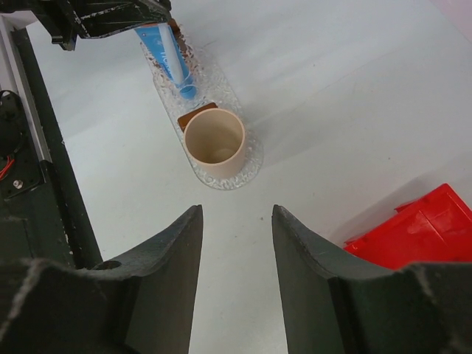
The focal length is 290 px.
fingertips to the blue toothpaste tube along approach axis - 9.9 inches
the blue toothpaste tube lateral position vs fingertips - left 3.1 inches
